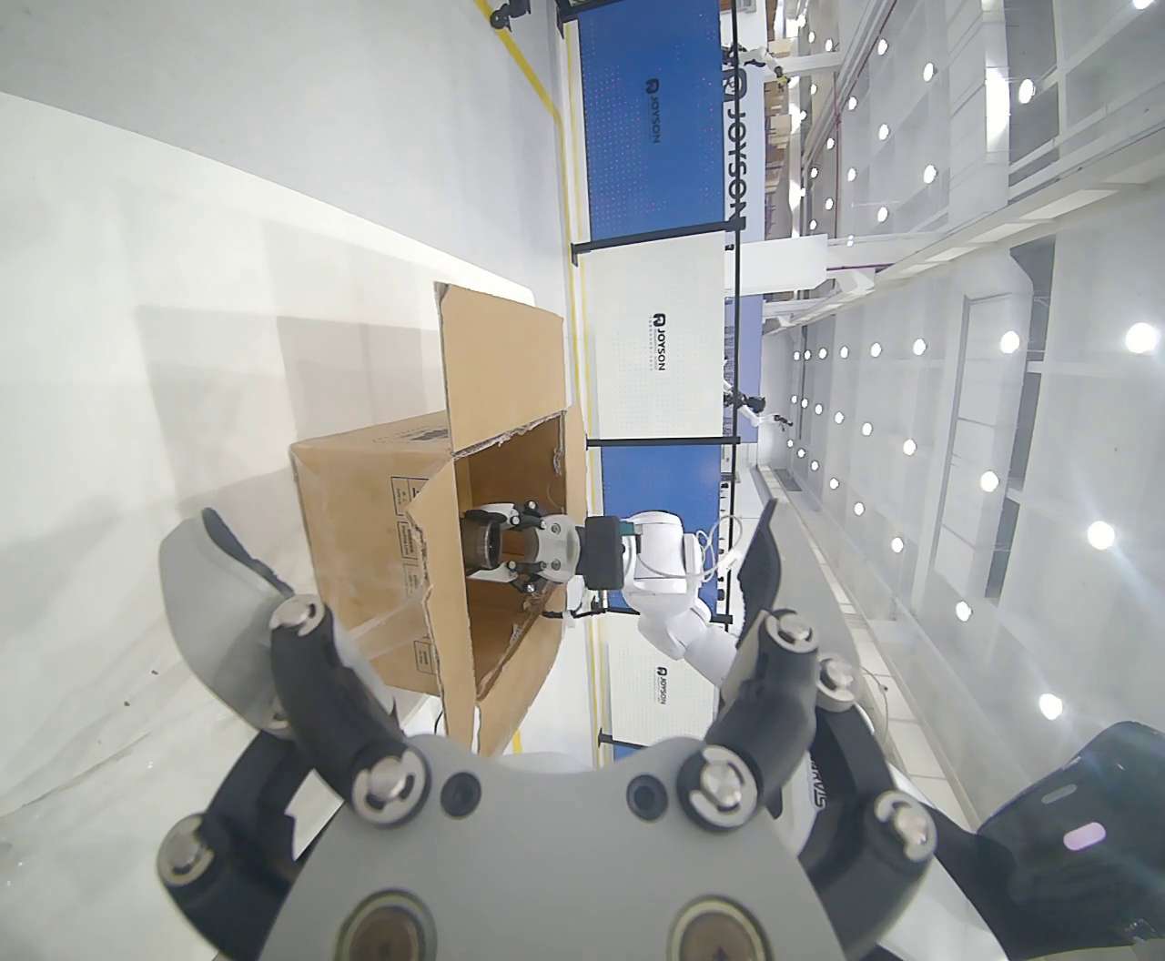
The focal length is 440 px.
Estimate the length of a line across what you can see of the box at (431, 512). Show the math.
Actual size ≈ 35.2 cm
Endpoints: (397, 686), (475, 293)
Size in pixels = √((475 − 397)² + (686 − 293)²) = 401 px
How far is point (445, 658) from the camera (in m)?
0.331
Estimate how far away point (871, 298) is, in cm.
584.3
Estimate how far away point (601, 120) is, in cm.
289.5
